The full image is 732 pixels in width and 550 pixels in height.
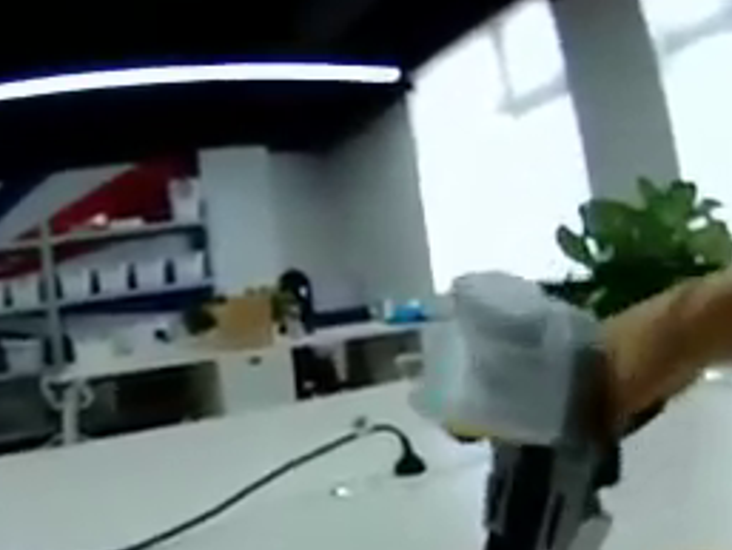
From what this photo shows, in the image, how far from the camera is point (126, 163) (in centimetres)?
492.1

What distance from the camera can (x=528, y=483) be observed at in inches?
11.42

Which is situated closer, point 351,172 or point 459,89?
point 459,89

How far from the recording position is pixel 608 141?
3022 mm

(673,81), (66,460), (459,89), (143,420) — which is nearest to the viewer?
(66,460)

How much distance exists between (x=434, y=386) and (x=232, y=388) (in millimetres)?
2730

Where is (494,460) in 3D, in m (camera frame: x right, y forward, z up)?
(0.073, 0.318, -0.102)

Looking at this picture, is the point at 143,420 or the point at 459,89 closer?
the point at 143,420

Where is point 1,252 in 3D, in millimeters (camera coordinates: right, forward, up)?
(-3015, 4317, 280)

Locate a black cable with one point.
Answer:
[195, 517]

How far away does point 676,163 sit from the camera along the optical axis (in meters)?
2.658

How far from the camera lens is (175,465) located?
76.9cm

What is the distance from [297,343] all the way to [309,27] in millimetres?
2265

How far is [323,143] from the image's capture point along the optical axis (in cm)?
587.1

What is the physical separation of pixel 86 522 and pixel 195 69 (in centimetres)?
366.1

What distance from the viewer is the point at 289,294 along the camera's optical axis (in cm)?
343.2

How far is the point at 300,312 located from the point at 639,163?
2062 millimetres

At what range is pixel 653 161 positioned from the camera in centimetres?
278.0
